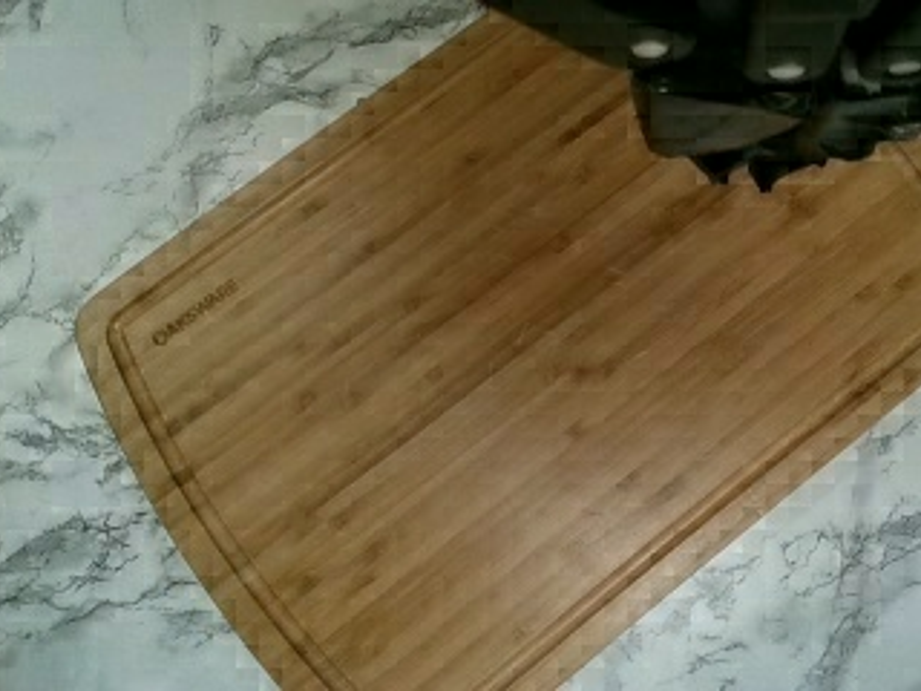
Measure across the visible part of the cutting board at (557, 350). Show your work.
Real size ~ 29.6 cm
Edges: (371, 98), (712, 558)
Size in pixels = sqrt((712 - 371)**2 + (558 - 98)**2) = 573 px
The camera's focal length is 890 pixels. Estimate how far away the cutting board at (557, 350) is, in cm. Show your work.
Distance from the camera = focal length * real size / size in pixels = 890 * 29.6 / 573 = 46.0 cm
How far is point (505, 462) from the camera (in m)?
0.436
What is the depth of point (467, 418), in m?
0.440
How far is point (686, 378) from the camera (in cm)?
44.2
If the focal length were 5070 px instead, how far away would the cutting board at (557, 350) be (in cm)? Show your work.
Distance from the camera = focal length * real size / size in pixels = 5070 * 29.6 / 573 = 261.9 cm
